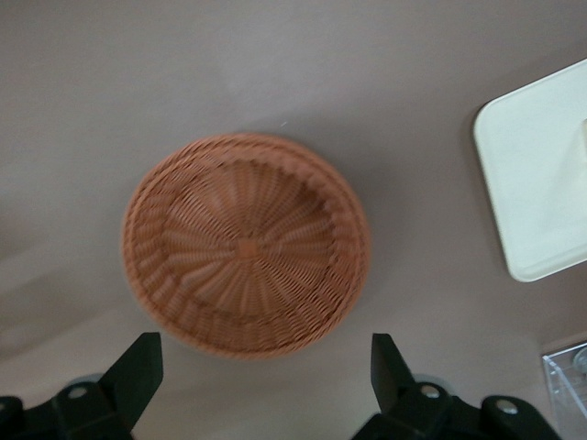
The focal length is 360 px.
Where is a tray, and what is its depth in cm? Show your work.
Pixel: (537, 183)
Edge pixels: (529, 84), (529, 281)
Span in the image = 281 − 84 = 197 px
Actual span ≈ 26.8 cm
Depth = focal length × actual span ÷ span in the image = 360 × 26.8 ÷ 197 = 49.0 cm
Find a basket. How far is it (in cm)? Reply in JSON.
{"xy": [245, 247], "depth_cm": 46.3}
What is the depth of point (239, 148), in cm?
37.2
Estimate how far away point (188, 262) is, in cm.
46.5
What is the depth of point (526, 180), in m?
0.46
